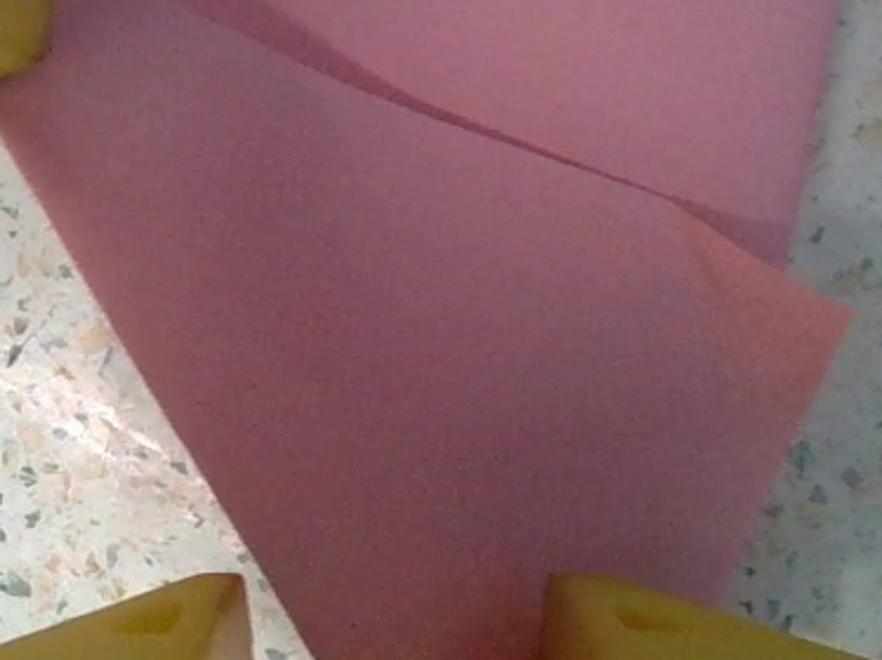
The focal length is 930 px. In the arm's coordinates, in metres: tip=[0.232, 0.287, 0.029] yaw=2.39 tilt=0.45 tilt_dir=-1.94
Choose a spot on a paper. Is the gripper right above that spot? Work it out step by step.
Paper: pixel (449, 413)
Where the gripper would land: (411, 584)
Offset right in the picture: about 0.003 m
Offset up in the picture: about 0.020 m
Picture right, in the arm's axes = (cos(yaw), sin(yaw)) = (cos(2.39), sin(2.39)) = (-0.731, 0.683)
Picture up, in the arm's axes = (-sin(yaw), cos(yaw)) = (-0.683, -0.731)
Move = offset right * picture right + offset up * picture up = 0.003 * (-0.731, 0.683) + 0.020 * (-0.683, -0.731) = (-0.016, -0.013) m
Goal = tip + move = (0.232, 0.287) + (-0.016, -0.013) = (0.216, 0.274) m
Length of the move = sqrt((-0.016)^2 + (-0.013)^2) = 0.021 m
Lined up (within 0.02 m)? 0.021 >= 0.02, so no
